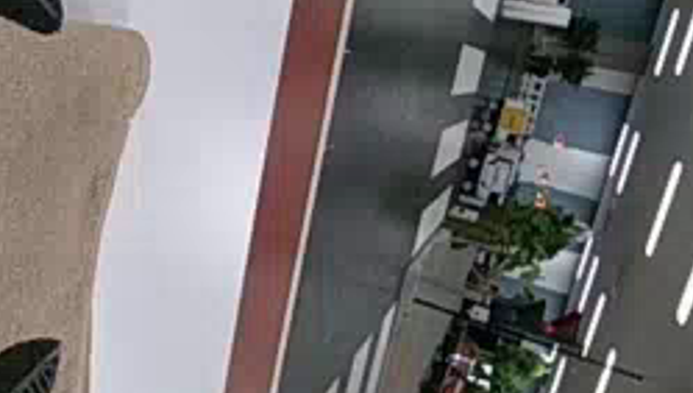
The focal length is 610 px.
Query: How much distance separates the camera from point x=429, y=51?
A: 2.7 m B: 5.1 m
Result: B: 5.1 m
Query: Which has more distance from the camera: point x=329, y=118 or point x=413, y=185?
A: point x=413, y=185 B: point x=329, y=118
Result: A: point x=413, y=185
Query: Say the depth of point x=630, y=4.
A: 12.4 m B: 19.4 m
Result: A: 12.4 m
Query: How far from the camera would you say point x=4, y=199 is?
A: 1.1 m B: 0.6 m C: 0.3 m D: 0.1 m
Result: C: 0.3 m
